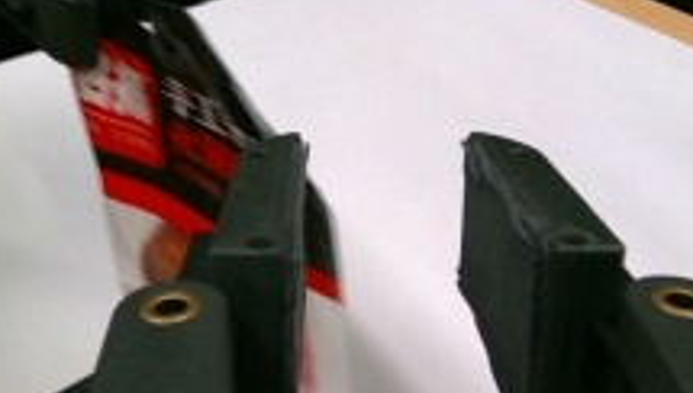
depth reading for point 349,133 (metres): 0.433
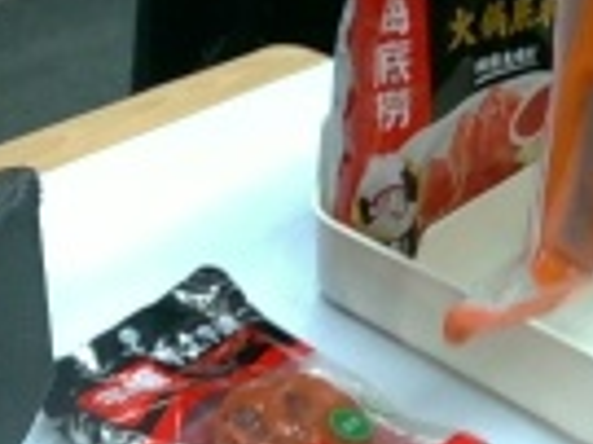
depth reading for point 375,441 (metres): 0.356
